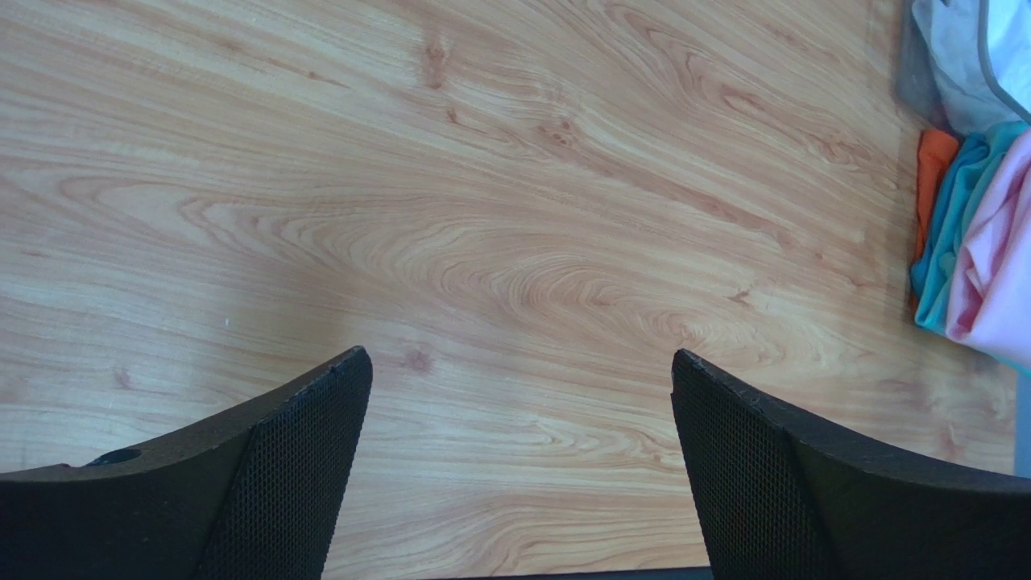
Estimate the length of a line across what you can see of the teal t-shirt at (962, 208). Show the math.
Actual size ≈ 20.6 cm
Edges: (917, 323), (995, 126)
Size in the image = √((995 − 917)² + (323 − 126)²) = 212 px
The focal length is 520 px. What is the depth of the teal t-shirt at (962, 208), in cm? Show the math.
Depth = focal length × actual size / size in the image = 520 × 20.6 / 212 = 50.5 cm
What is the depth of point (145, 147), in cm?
23.1
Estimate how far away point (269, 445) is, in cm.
8.9
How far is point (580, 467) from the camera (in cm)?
33.2
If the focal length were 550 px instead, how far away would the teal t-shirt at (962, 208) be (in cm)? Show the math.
Depth = focal length × actual size / size in the image = 550 × 20.6 / 212 = 53.4 cm
